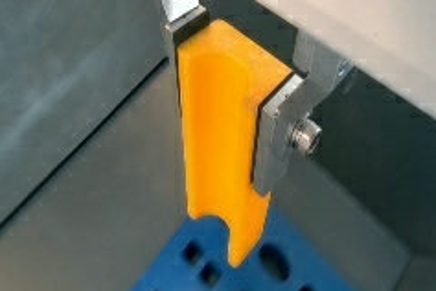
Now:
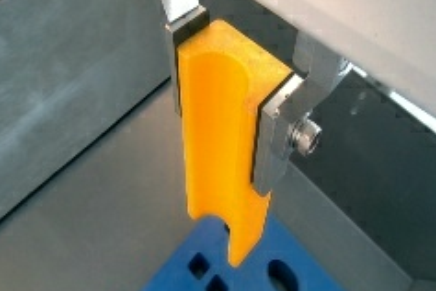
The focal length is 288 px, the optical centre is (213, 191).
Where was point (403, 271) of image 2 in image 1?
[401, 247]
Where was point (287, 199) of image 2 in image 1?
[284, 179]
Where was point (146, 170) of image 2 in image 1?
[144, 157]
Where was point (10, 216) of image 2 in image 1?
[18, 211]
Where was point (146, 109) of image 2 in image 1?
[142, 94]
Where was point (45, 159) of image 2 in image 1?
[47, 154]
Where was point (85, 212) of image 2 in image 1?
[87, 203]
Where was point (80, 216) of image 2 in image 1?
[82, 207]
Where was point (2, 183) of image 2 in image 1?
[9, 180]
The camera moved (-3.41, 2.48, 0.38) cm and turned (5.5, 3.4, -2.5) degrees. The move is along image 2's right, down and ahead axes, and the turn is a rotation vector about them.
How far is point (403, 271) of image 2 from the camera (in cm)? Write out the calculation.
In image 1: (401, 247)
Lens distortion: small, but non-square pixels can throw off triangulation
Depth by eye ~ 42.5 cm
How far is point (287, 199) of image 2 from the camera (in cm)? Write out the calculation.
In image 1: (284, 179)
Lens distortion: small
Corrected for the turn = (284, 179) rotated by (-5.5, -3.4, 2.5) degrees = (266, 209)
Parallax in x = 266 - 287 = -21 px
Pixels from centre = 266 - 213 = 53 px
Depth = (focal length * move right - pixels from centre * move ahead) / parallax = (288 * (-3.41) - 53 * 0.38) / (-21) = (-982.08 - 20.14) / (-21) = -1002.22 / (-21) = 47.7 cm
